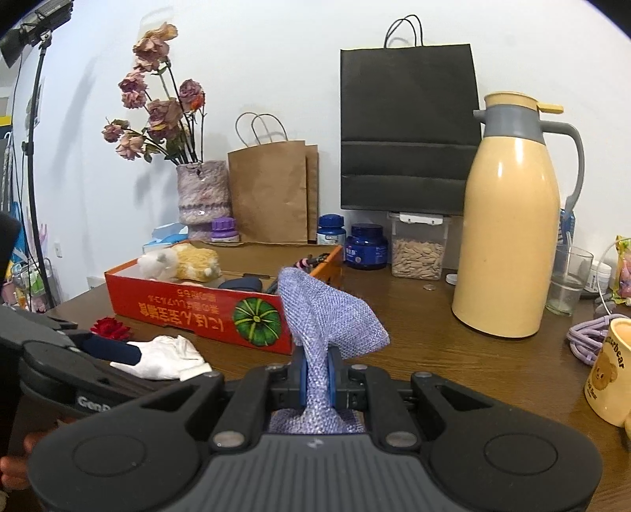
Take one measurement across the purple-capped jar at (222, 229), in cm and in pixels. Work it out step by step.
True span ≈ 5.4 cm
Endpoints: (211, 229), (236, 229)
Span in pixels = 236 - 211 = 25 px
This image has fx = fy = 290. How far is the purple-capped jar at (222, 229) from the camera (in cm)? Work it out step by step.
Distance = focal length * true span / span in pixels = 290 * 5.4 / 25 = 62.6 cm
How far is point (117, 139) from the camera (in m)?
0.594
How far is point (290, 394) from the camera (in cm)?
8.9
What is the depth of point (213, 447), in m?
0.052
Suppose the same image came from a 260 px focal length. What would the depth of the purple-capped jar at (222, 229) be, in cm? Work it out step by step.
Distance = focal length * true span / span in pixels = 260 * 5.4 / 25 = 56.2 cm
